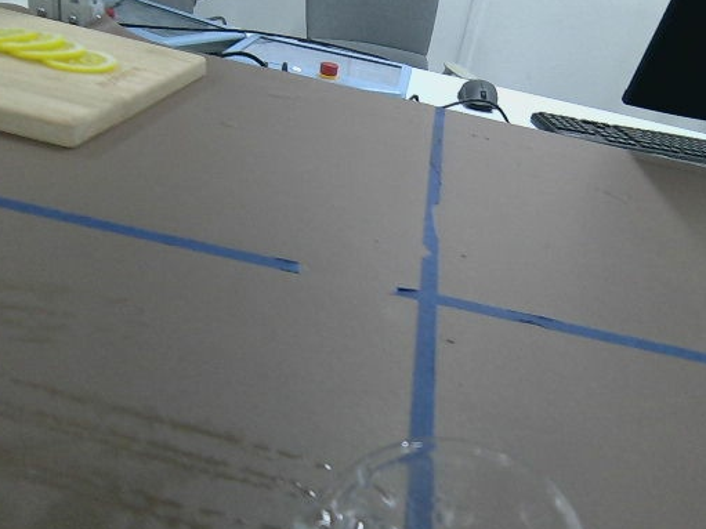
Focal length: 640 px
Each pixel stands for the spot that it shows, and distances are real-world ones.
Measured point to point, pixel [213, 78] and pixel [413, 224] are 12.3 in apart.
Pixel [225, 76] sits 25.2 in from the camera.
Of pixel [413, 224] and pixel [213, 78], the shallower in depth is pixel [413, 224].
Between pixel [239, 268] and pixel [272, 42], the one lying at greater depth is pixel [272, 42].
